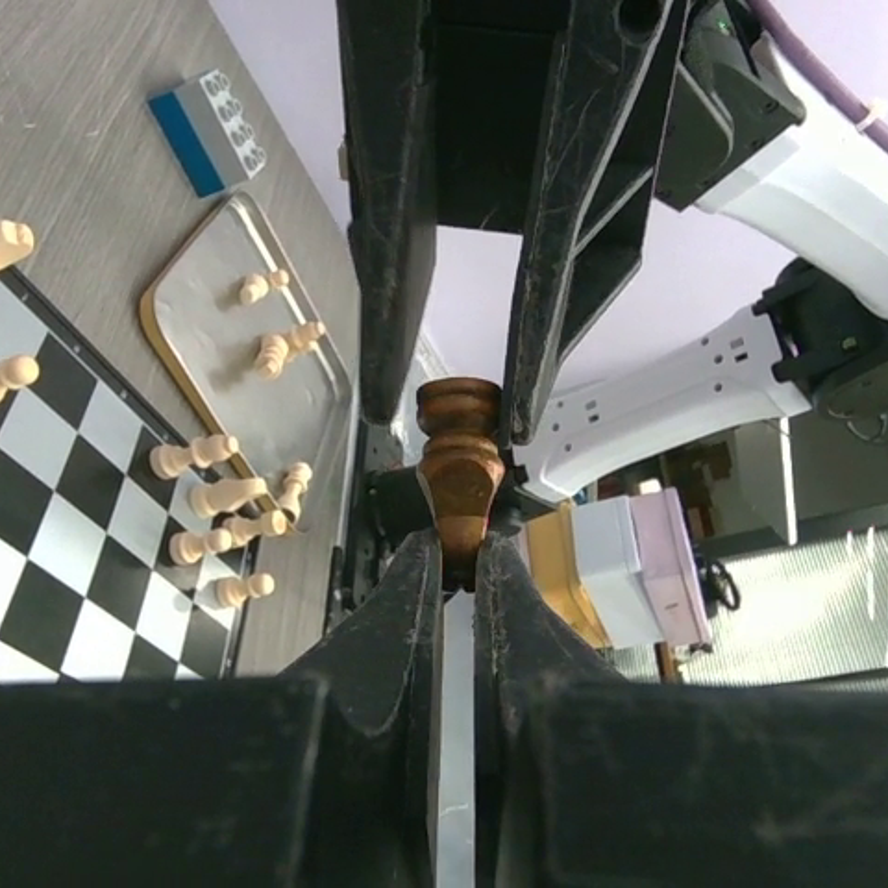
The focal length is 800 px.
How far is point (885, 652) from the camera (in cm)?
355.1
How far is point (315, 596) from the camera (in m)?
0.542
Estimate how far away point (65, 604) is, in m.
0.313
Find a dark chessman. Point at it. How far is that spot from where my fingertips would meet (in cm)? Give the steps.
Where the fingertips would meet: at (450, 545), depth ≈ 14.9 cm
Dark chessman: at (459, 463), depth ≈ 14.5 cm
Forward = object depth − fingertip depth = 14.5 − 14.9 = -0.4 cm
Right of the fingertips ≈ 0.2 cm
Down from the fingertips ≈ -1.5 cm
Total distance = √(forward² + right² + down²) = √((-0.4)² + 0.2² + (-1.5)²) = 1.6 cm
